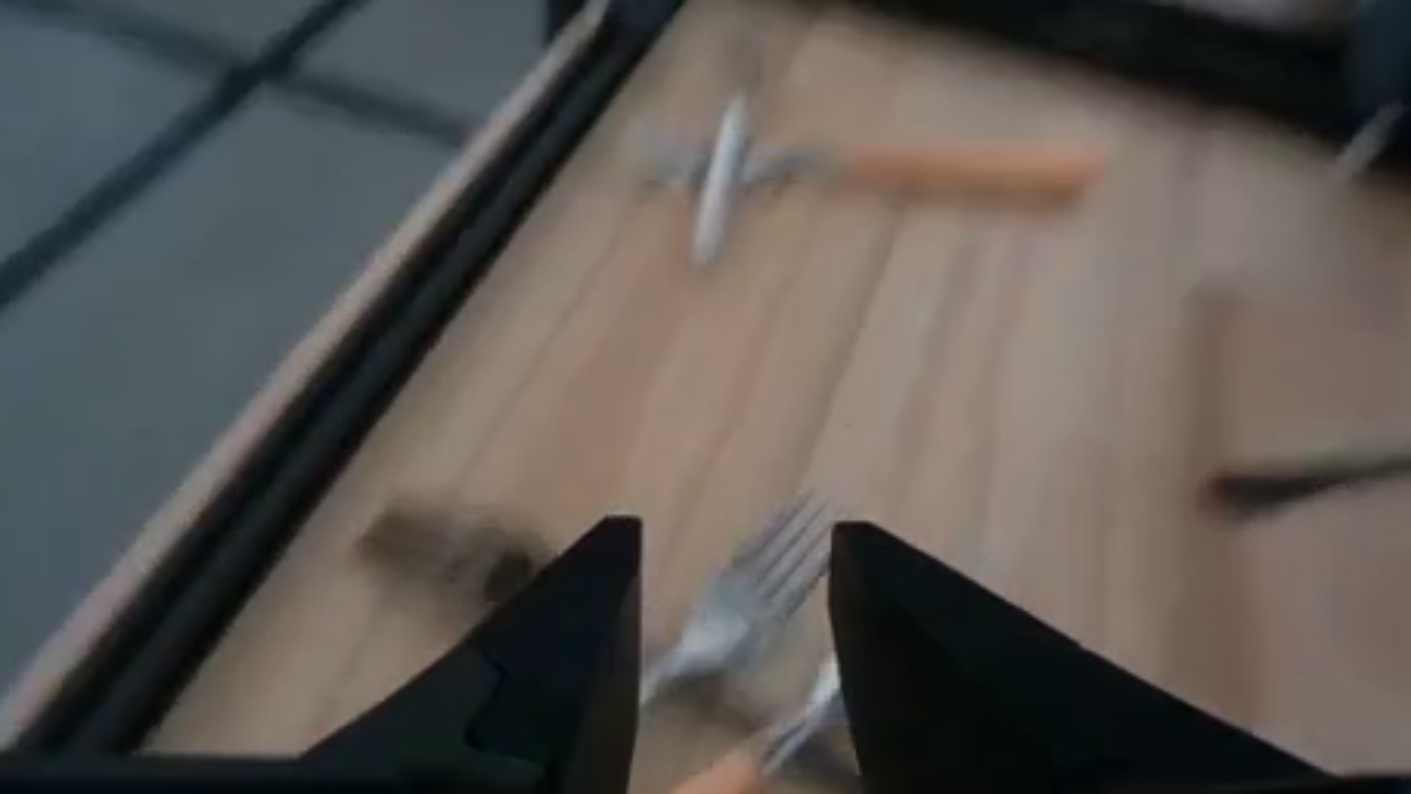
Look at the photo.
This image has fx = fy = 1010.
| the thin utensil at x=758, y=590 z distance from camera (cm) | 29 |
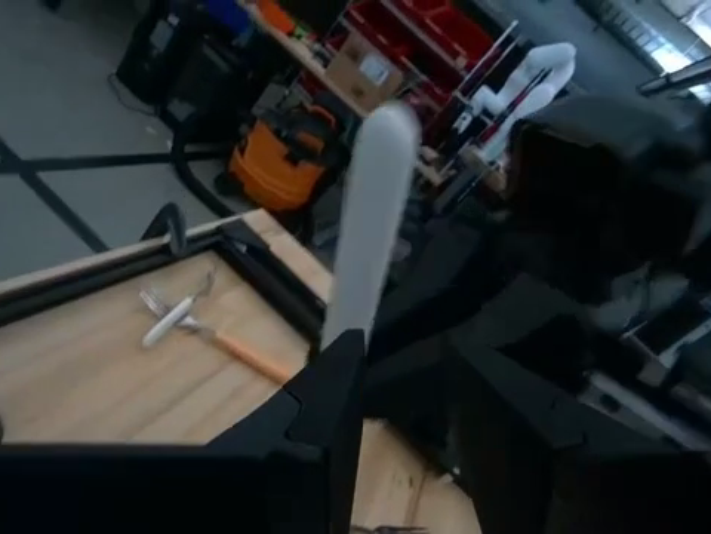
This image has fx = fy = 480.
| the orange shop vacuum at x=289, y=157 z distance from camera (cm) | 254 |
